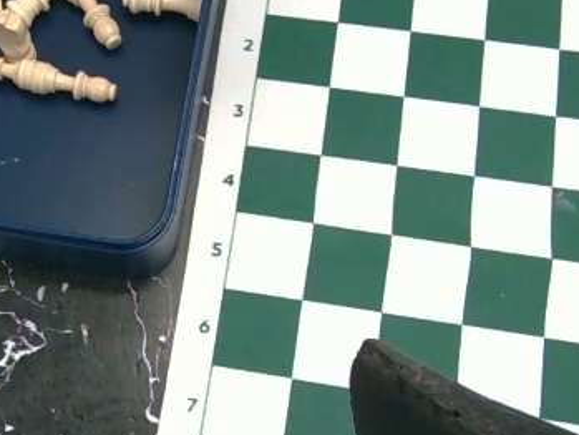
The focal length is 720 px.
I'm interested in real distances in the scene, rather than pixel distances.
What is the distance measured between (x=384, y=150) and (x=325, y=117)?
33 millimetres

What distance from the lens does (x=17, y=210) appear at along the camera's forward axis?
1.105 ft

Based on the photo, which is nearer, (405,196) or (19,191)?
(19,191)

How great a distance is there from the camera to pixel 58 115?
1.157 ft

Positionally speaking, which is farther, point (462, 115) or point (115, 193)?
point (462, 115)

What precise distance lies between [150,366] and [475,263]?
0.159 m

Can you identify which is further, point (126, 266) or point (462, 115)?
point (462, 115)

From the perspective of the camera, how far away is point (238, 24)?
1.249ft

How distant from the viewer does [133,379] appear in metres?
0.322

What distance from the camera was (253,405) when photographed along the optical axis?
0.325 metres

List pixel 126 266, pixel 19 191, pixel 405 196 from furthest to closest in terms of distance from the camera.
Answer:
pixel 405 196, pixel 19 191, pixel 126 266

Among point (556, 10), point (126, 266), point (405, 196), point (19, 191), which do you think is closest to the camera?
point (126, 266)

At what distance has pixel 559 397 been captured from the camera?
34.4cm

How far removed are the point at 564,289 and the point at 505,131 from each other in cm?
8.1

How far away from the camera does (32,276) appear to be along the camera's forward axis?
12.96 inches

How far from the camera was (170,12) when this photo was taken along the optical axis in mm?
374

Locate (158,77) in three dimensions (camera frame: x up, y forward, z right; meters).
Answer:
(0.071, 0.364, -0.067)

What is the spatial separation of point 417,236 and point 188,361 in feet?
0.405

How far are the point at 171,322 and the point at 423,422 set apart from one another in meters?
0.232

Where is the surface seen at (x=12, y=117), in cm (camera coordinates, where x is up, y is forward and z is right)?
(5.2, 35.0, -14.0)

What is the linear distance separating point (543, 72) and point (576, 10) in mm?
40

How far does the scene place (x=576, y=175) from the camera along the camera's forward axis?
0.377m

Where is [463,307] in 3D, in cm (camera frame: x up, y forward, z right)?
(-4.2, 35.0, 7.8)
